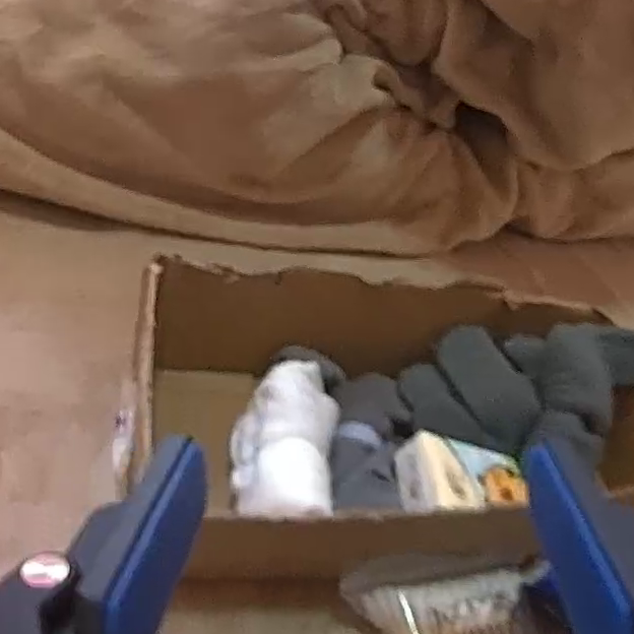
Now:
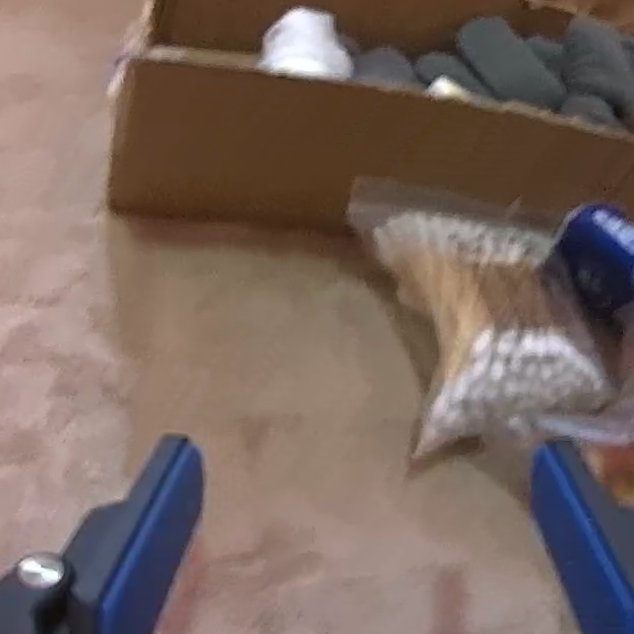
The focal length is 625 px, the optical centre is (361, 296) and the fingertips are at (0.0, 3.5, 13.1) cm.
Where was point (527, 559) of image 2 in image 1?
out of view
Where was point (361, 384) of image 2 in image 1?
out of view
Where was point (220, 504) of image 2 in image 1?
out of view
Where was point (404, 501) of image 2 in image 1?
out of view
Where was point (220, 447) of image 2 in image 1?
out of view
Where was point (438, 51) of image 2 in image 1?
[420, 363]
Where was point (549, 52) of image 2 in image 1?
[527, 350]
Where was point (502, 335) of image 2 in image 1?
out of view
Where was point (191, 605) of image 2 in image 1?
out of view
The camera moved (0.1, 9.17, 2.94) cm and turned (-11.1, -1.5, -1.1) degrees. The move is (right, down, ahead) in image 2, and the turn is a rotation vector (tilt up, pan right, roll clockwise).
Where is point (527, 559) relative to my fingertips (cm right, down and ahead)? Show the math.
In image 1: out of view, so can't triangulate
Depth by eye ≈ 17.0 cm
Right of the camera ≈ 5.0 cm
Down from the camera ≈ 7.8 cm
Offset = (right, down, depth) − fingertips = (5.0, 7.8, 17.0) − (0.0, 3.5, 13.1) = (5.0, 4.3, 3.9) cm
Between the fingers? no
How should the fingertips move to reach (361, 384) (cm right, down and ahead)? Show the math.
In image 1: out of view, so can't triangulate
Depth by eye ≈ 18.9 cm
Right of the camera = (x − centre x) × depth ÷ focal length = (361 − 361) × 18.9 ÷ 625 = 0.0 cm
Down from the camera = (y − centre y) × depth ÷ focal length = (384 − 296) × 18.9 ÷ 625 = 2.7 cm
Offset = (right, down, depth) − fingertips = (0.0, 2.7, 18.9) − (0.0, 3.5, 13.1) = (0.0, -0.8, 5.8) cm
Between the fingers? no
